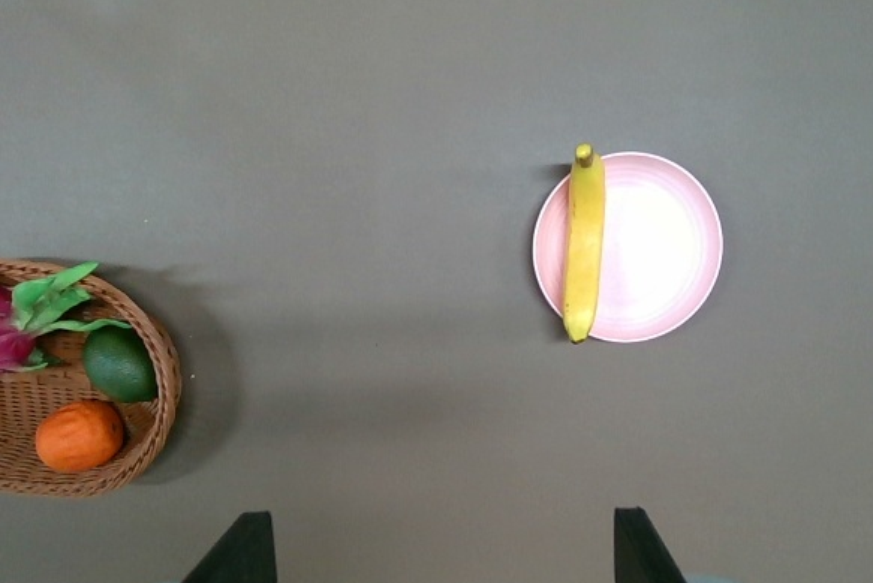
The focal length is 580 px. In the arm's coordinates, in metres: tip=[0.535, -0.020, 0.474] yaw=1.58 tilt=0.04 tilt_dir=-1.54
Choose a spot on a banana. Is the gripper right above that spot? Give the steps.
Banana: at (587, 182)
Spot straight below the gripper: (487, 311)
Offset right in the picture ≈ 0.098 m
Offset up in the picture ≈ 0.132 m
Picture right, in the arm's axes = (cos(yaw), sin(yaw)) = (cos(1.58), sin(1.58)) = (-0.009, 1.000)
Picture up, in the arm's axes = (-sin(yaw), cos(yaw)) = (-1.000, -0.009)
Move = offset right × picture right + offset up × picture up = 0.098 × (-0.009, 1.000) + 0.132 × (-1.000, -0.009) = (-0.133, 0.097) m
New position = tip + move = (0.535, -0.020) + (-0.133, 0.097) = (0.402, 0.077) m
Length of the move = √((-0.133)² + 0.097²) = 0.165 m
Lined up (within 0.02 m)? 0.165 ≥ 0.02, so no
